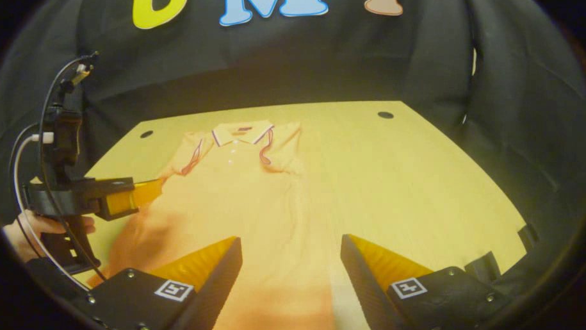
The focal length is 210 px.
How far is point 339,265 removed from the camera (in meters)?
0.250

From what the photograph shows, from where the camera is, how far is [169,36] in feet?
1.597

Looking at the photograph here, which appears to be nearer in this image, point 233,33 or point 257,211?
point 257,211

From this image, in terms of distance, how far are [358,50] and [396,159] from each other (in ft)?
1.443

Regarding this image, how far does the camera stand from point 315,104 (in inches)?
27.78

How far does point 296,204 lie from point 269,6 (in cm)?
63.4

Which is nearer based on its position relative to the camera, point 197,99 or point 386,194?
point 386,194

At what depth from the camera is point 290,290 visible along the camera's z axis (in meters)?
0.223

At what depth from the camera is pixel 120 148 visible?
1.779 feet

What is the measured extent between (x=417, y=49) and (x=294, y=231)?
2.511ft

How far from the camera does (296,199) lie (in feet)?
1.171

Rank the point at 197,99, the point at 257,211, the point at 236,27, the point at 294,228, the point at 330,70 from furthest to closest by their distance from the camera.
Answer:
the point at 197,99, the point at 330,70, the point at 236,27, the point at 257,211, the point at 294,228

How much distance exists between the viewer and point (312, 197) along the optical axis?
1.176 feet

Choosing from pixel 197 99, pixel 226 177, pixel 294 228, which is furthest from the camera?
pixel 197 99

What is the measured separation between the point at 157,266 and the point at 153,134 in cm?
56.8

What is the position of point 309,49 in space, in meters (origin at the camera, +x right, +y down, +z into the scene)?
(0.053, -0.418, 0.560)

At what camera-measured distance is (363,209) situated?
0.326 m

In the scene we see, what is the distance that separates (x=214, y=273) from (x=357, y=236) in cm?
24.6

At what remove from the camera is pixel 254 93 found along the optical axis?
0.678 metres

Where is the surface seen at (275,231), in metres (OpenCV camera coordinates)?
(-0.028, 0.118, 0.306)

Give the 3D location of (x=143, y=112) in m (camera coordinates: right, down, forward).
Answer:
(-0.633, -0.240, 0.671)

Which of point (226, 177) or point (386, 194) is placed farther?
point (226, 177)

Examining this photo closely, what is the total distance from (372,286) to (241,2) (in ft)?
2.469
